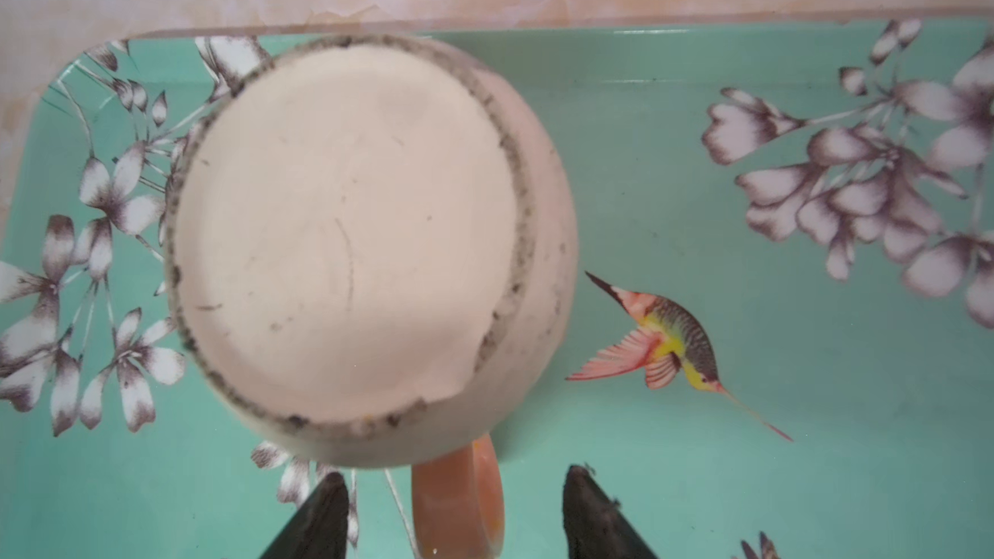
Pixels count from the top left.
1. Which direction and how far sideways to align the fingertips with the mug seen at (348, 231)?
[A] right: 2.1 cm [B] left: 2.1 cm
[B] left: 2.1 cm
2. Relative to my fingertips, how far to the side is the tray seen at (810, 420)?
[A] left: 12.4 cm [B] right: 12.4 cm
[B] right: 12.4 cm
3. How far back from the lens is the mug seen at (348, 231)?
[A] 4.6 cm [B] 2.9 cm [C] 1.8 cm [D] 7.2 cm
[D] 7.2 cm
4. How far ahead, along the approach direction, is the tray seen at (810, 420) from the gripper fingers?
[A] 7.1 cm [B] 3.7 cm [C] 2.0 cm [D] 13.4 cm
[B] 3.7 cm
